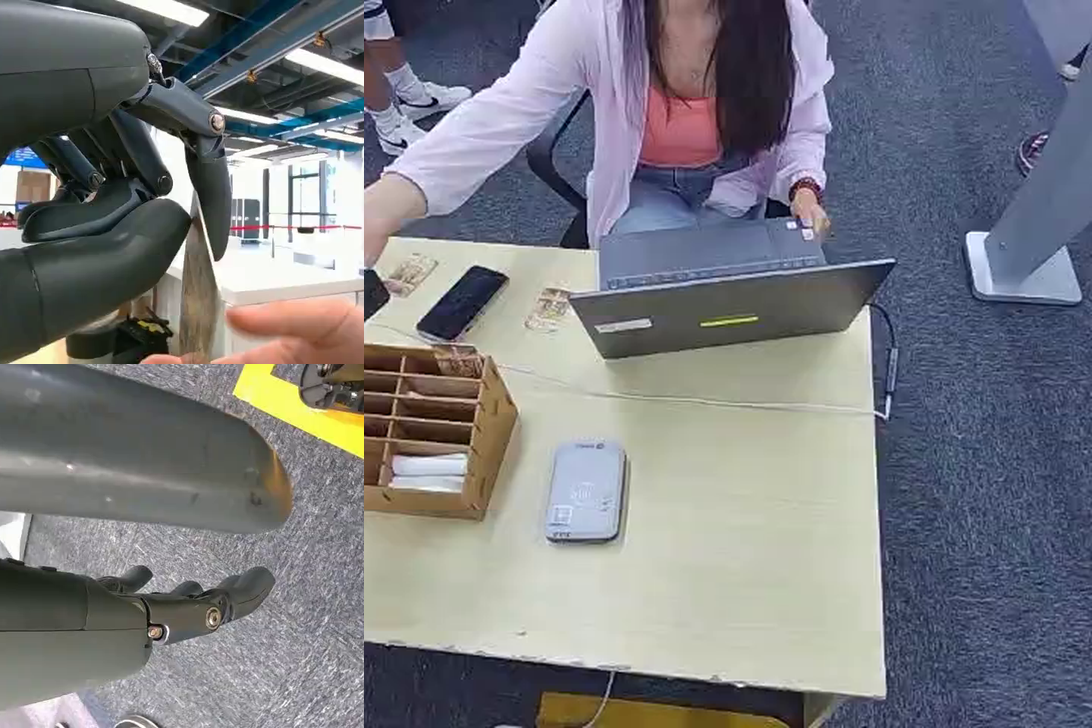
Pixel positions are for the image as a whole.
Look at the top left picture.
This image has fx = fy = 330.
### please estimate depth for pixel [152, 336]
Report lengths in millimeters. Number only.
709

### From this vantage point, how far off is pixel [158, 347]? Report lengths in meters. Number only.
0.696

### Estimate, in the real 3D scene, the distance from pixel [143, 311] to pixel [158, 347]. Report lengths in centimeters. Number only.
15.7

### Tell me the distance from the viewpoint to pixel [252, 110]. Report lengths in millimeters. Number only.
4722

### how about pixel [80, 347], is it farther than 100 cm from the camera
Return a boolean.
false

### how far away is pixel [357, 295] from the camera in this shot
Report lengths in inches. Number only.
15.6

